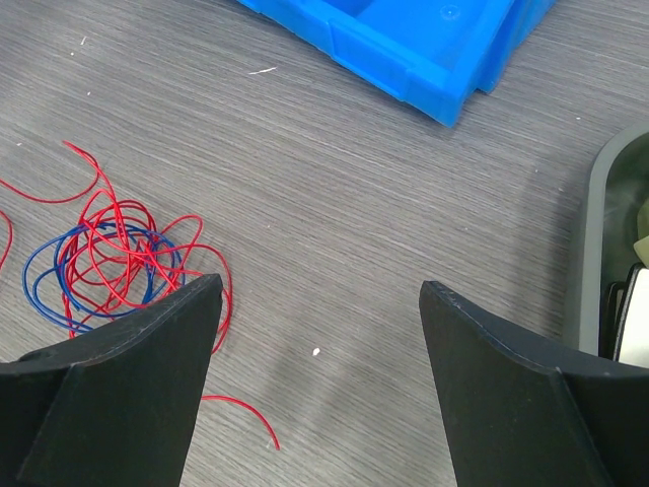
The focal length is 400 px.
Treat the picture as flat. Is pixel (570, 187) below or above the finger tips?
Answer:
Above
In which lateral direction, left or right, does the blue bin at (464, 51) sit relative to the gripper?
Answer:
Right
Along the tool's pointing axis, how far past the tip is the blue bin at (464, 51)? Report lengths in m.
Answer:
0.156 metres
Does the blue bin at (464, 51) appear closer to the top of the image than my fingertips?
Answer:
Yes
